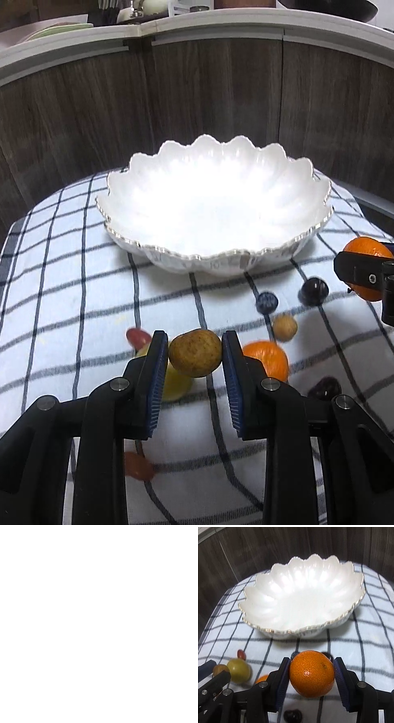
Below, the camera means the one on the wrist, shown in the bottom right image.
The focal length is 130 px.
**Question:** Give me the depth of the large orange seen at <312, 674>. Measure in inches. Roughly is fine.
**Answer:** The depth is 4 in.

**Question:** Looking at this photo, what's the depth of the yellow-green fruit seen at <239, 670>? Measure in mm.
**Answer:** Somewhere near 196 mm.

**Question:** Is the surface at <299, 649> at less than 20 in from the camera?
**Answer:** yes

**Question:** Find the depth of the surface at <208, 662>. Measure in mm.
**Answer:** 142 mm from the camera.

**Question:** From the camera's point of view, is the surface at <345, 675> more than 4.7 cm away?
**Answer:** yes

